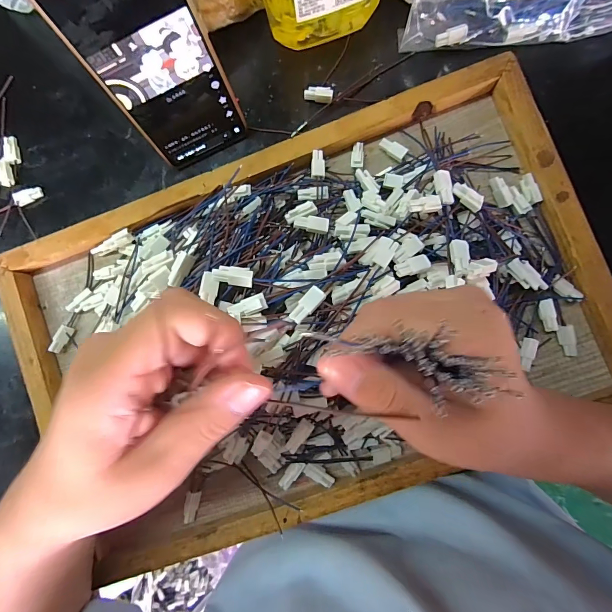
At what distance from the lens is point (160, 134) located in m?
0.322

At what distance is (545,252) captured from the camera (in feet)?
0.943

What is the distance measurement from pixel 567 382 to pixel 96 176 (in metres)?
0.462

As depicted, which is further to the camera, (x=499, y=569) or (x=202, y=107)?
(x=202, y=107)

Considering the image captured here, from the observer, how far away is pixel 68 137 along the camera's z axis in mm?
343

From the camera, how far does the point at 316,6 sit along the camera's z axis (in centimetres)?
27.6

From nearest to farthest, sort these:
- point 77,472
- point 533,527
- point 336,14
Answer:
point 77,472 < point 533,527 < point 336,14

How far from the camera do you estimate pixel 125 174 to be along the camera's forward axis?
0.333 m

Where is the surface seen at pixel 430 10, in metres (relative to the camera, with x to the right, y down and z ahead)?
(0.107, -0.253, 0.296)

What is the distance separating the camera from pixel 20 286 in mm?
315

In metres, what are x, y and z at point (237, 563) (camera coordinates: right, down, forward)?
(-0.065, 0.246, 0.331)

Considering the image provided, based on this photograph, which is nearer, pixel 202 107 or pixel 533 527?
pixel 533 527

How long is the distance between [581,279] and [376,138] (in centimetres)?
20.4

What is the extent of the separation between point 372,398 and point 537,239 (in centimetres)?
24.4

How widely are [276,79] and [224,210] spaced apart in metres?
0.141

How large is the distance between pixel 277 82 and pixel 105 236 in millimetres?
211

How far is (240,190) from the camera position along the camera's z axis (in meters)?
0.293

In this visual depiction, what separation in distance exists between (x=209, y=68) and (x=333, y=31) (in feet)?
0.440

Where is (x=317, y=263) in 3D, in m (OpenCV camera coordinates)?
(0.008, -0.028, 0.229)

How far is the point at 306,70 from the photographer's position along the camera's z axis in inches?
12.70

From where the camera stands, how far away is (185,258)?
238 mm

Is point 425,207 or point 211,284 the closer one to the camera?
point 211,284

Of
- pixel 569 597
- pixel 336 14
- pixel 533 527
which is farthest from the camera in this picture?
pixel 336 14
